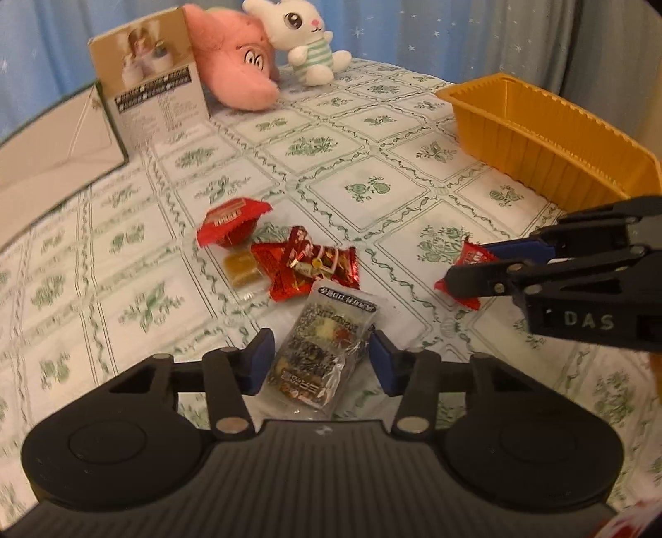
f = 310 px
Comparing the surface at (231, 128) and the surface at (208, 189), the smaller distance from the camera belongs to the surface at (208, 189).
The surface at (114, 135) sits 30.8 cm from the camera.
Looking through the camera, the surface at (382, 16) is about 63.1 cm away.
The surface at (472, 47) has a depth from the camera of 78.5 cm.
